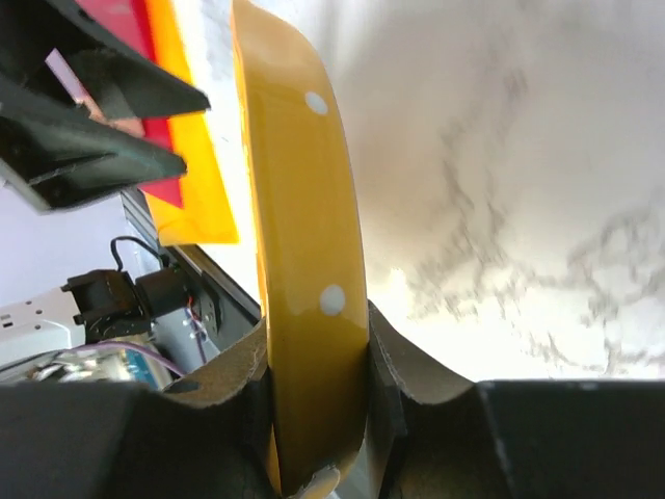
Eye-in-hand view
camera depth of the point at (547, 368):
189 millimetres
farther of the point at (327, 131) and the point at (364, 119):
the point at (364, 119)
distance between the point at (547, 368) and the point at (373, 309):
111 millimetres
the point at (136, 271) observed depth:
861 millimetres
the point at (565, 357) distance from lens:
180 millimetres
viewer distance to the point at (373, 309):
131 millimetres
